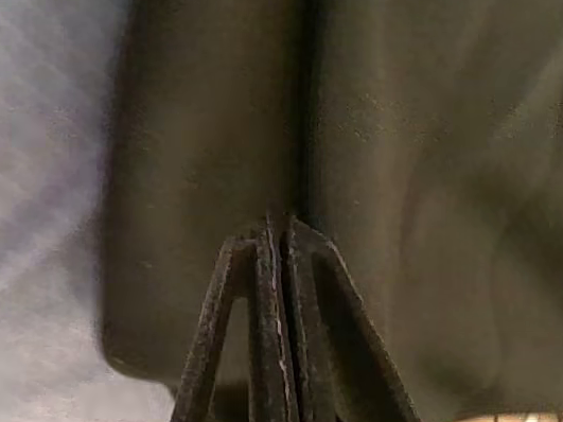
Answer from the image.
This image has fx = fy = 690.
Q: Quick one: depth of the surface at (489, 402)? Measure in centimeters. Reply in plain English.
A: The surface at (489, 402) is at a depth of 26.0 cm.
Q: What is the depth value of the surface at (451, 345)? Measure in centimeters. Reply in plain English.
A: The camera sees the surface at (451, 345) at a depth of 23.4 cm.
Q: Please report the distance between the lens and the surface at (506, 37). Measure in centimeters. Reply in plain English.
A: Measured from the camera, the surface at (506, 37) is 19.4 cm away.
